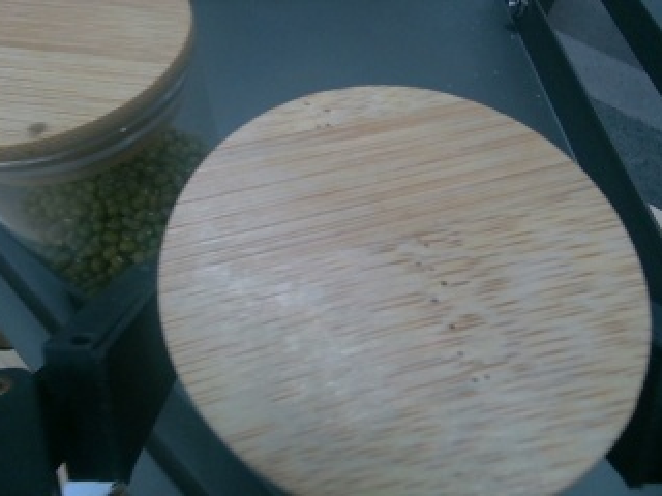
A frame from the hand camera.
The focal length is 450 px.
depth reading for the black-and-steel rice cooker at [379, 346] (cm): not visible
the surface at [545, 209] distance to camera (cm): 6
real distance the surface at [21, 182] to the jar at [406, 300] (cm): 8
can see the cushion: no
